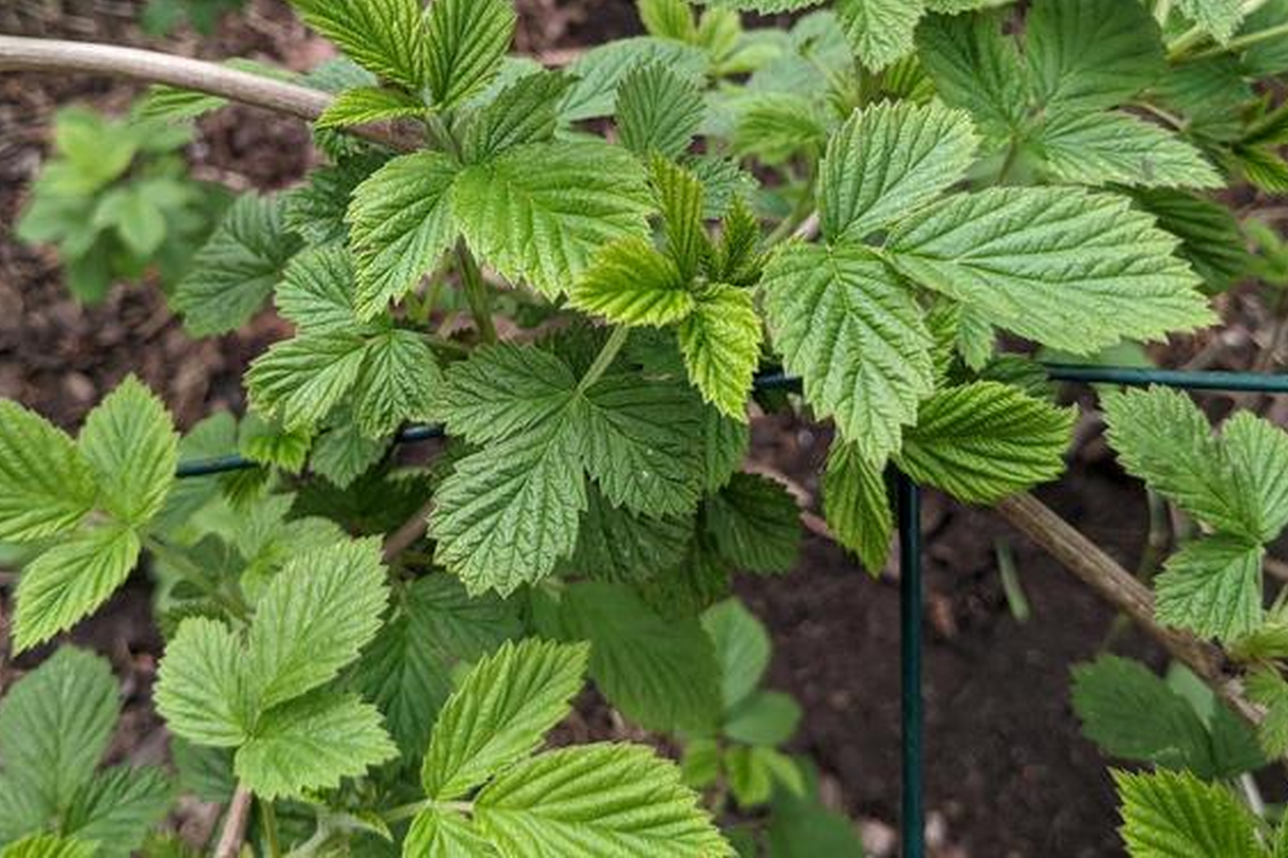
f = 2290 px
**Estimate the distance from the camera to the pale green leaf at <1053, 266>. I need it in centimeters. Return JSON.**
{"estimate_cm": 49.6}

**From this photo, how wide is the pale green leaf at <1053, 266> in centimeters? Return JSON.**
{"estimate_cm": 3.3}

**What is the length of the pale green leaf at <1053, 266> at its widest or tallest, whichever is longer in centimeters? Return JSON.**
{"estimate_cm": 7.0}

